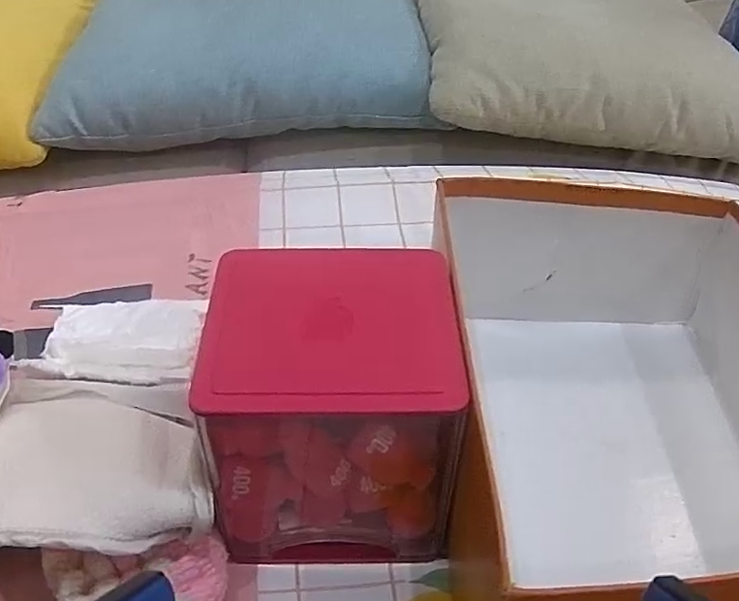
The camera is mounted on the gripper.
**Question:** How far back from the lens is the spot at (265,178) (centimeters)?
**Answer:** 68.6 centimeters.

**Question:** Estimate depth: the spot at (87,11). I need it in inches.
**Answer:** 34.0 inches.

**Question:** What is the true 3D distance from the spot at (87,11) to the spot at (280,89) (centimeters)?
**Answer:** 36.2 centimeters.

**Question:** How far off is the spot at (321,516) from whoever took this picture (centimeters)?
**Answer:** 35.0 centimeters.

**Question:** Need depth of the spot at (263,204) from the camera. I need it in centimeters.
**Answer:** 64.8 centimeters.

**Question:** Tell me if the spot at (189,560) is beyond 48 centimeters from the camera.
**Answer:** No.

